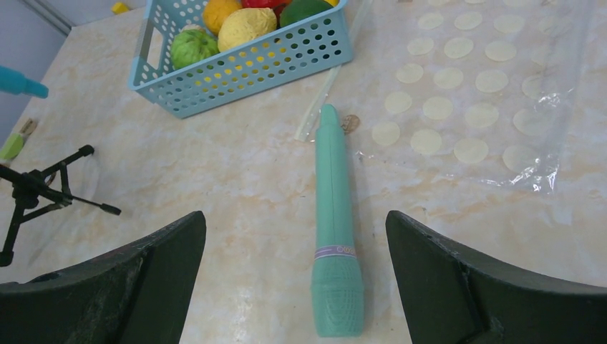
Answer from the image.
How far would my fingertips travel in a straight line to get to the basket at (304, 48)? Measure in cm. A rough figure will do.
27 centimetres
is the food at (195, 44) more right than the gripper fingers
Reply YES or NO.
NO
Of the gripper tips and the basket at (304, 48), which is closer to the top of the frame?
the basket at (304, 48)
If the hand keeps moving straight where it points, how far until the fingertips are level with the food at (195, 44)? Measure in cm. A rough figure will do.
33 centimetres
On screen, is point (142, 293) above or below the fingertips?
below
